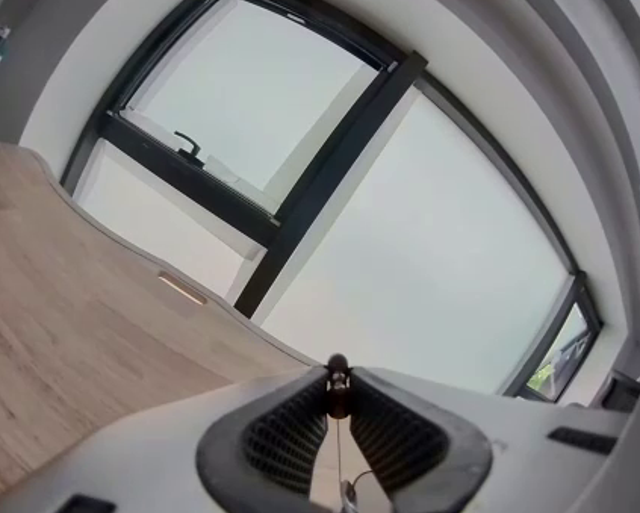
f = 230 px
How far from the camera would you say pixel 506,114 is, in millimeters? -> about 656 mm
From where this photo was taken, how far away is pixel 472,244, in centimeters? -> about 94.2 cm
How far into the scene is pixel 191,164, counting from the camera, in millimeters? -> about 745 mm
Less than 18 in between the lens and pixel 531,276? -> no
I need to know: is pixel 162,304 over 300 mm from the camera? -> yes
